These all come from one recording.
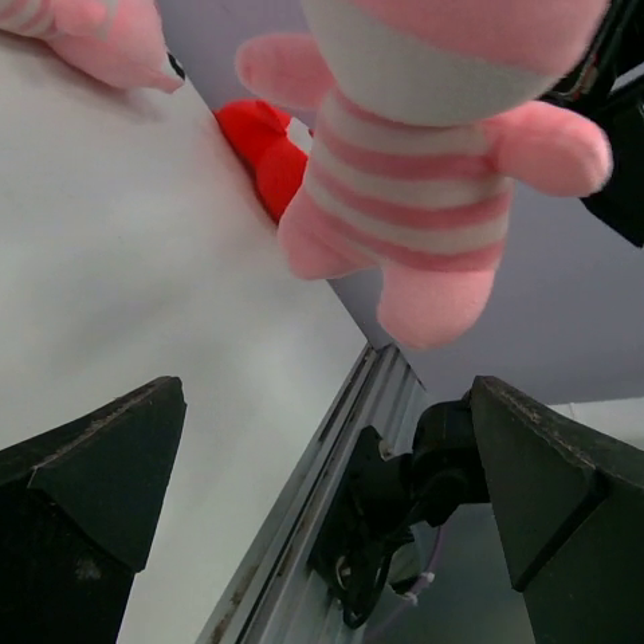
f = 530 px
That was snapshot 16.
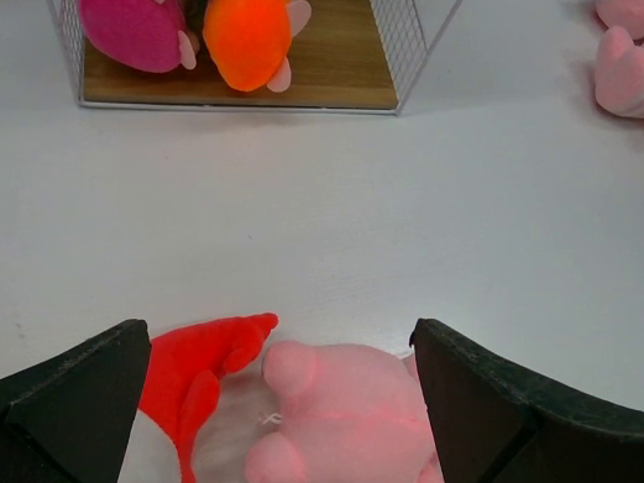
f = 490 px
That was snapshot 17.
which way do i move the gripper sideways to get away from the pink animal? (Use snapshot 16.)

left

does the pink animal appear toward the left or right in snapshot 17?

left

